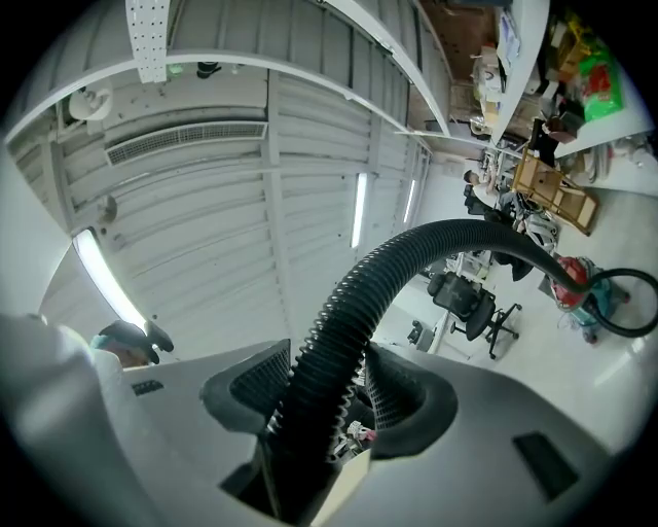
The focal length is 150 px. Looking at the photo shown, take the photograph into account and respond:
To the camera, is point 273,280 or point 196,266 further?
point 273,280

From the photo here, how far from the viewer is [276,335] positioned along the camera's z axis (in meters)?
2.723

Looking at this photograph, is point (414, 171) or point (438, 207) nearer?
point (414, 171)

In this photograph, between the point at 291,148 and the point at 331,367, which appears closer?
the point at 331,367

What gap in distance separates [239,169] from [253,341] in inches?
98.38

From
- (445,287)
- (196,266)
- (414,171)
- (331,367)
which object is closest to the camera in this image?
(331,367)

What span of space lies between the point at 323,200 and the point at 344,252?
1.302m

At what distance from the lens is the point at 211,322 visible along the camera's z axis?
5.461 feet

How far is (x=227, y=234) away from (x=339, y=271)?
2.364 meters

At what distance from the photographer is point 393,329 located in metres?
5.167

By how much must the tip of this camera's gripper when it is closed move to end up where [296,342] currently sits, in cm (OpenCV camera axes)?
(-64.6, 149.0, 294.7)

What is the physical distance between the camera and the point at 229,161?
1.124 meters

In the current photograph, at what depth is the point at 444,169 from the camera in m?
3.839

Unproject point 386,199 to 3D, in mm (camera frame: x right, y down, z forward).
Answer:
(1447, -1729, 3527)

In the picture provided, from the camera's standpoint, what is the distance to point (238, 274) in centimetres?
172.4

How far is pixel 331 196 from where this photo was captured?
7.411 ft

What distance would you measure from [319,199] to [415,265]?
2.259 meters

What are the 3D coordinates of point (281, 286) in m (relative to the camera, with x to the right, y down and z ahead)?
(-0.695, 0.267, 2.256)

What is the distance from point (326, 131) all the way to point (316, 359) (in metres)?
2.451

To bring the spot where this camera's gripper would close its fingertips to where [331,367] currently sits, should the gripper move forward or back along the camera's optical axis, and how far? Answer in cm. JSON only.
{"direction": "back", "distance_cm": 1.9}

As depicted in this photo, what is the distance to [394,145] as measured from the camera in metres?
2.841

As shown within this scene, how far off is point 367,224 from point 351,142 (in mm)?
1578

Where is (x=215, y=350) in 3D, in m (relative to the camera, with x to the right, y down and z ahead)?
(-1.659, 1.206, 1.840)

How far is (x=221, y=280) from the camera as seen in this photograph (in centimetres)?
158.9

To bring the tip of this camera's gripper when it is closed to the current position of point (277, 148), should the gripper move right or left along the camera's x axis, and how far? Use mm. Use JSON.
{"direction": "left", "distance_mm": 476}

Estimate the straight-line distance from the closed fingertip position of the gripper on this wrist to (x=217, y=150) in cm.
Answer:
173.5

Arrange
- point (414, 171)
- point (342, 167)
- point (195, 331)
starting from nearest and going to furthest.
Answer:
point (195, 331)
point (342, 167)
point (414, 171)
